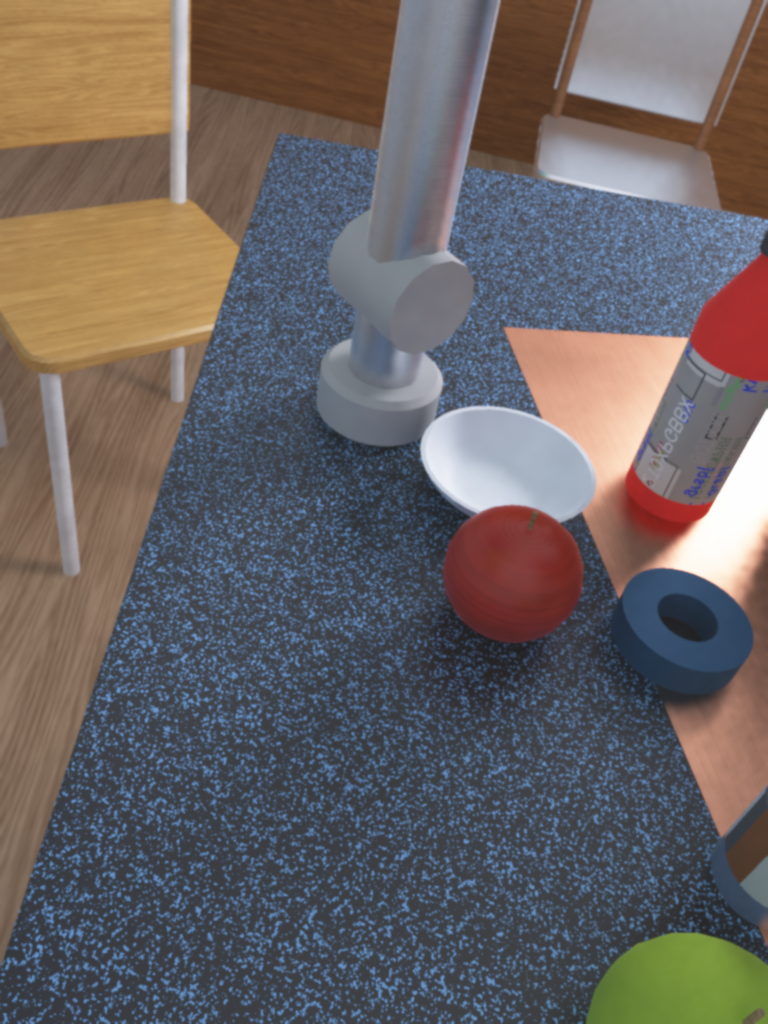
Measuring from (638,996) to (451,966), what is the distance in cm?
7.9

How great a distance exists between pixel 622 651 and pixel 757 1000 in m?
0.200

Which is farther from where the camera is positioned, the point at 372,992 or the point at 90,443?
the point at 90,443

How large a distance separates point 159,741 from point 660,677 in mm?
243

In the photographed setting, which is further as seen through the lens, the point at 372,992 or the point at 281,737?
the point at 281,737

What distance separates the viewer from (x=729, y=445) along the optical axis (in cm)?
50.9

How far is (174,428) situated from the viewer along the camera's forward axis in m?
1.916

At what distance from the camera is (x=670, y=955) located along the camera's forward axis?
0.971 feet

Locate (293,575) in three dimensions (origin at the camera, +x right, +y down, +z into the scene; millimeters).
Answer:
(-47, 33, 469)

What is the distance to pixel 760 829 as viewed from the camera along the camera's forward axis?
35.2 centimetres

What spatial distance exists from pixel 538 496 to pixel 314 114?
3.133 meters

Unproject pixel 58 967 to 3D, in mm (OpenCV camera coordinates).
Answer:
(-115, 161, 319)

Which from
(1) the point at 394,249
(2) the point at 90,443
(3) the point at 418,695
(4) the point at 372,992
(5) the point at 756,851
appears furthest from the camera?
(2) the point at 90,443

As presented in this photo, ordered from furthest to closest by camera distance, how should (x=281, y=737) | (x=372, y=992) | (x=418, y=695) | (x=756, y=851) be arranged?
(x=418, y=695), (x=281, y=737), (x=756, y=851), (x=372, y=992)

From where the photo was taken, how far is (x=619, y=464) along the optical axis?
1.908 ft

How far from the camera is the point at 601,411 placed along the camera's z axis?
0.622m

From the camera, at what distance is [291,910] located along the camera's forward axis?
346 millimetres

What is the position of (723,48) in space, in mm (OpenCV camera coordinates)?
(814, -1112, 2167)

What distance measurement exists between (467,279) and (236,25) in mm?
3139

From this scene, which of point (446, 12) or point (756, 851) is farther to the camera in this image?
point (446, 12)

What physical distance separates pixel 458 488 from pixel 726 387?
157 millimetres

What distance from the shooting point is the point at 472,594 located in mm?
426

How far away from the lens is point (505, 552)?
0.420 m
